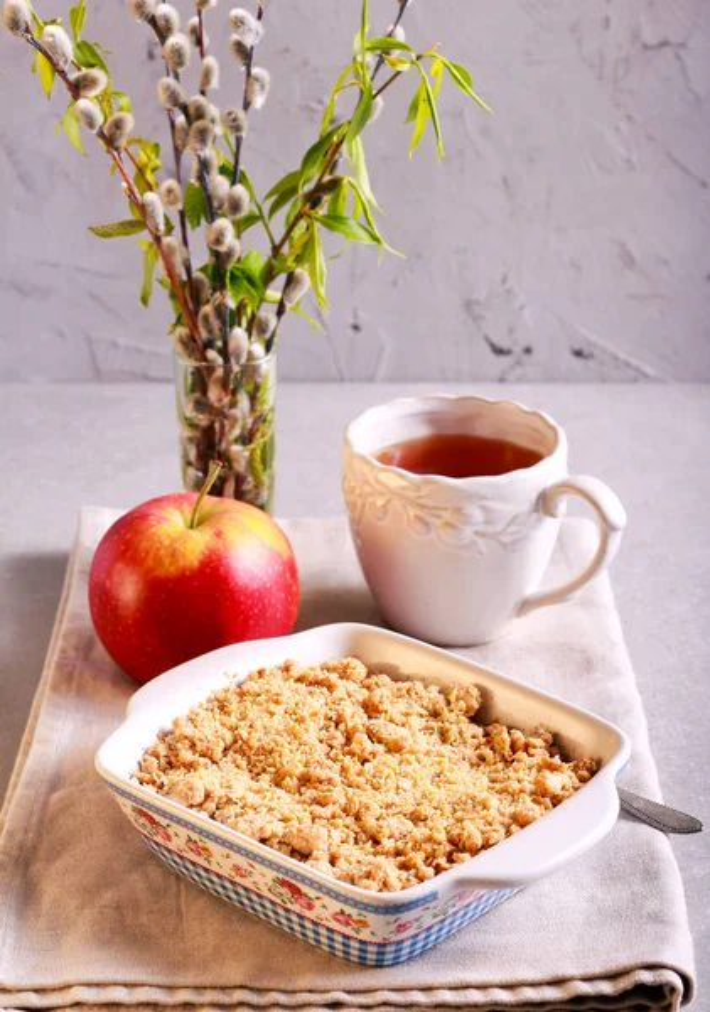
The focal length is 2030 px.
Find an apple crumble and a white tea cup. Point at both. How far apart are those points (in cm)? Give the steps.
Apple crumble: pixel (358, 769), depth ≈ 75.1 cm
White tea cup: pixel (464, 520), depth ≈ 83.8 cm
Difference in the image plane ≈ 10.2 cm
Depth difference = 83.8 - 75.1 = 8.7 cm
Straight-line distance = √(difference in the image plane² + depth difference²) = √(10.2² + 8.7²) = 13.4 cm
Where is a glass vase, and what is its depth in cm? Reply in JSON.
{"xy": [228, 427], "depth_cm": 91.2}
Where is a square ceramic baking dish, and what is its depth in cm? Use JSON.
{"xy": [334, 898], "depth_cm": 67.3}
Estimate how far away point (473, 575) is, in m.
0.855
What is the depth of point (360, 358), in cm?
123.2
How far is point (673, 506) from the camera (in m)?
1.070
